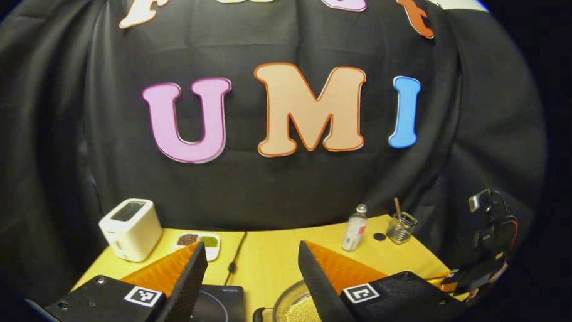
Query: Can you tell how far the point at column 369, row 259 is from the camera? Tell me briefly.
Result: I'd say 20.7 inches.
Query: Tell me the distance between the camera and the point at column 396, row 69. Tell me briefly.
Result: It's roughly 22.6 inches from the lens.
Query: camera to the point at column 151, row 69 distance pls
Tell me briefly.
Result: Roughly 19.3 inches.
